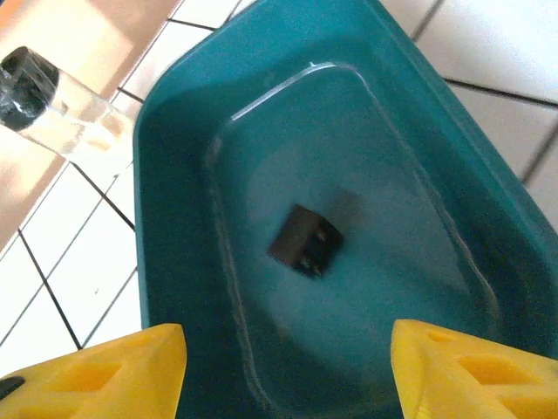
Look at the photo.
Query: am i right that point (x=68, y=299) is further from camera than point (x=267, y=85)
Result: yes
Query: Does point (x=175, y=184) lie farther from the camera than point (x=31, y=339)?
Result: no
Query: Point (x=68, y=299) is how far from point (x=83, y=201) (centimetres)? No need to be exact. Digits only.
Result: 10
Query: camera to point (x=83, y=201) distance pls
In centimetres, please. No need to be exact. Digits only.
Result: 35
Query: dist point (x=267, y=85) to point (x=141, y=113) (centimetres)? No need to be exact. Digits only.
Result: 9
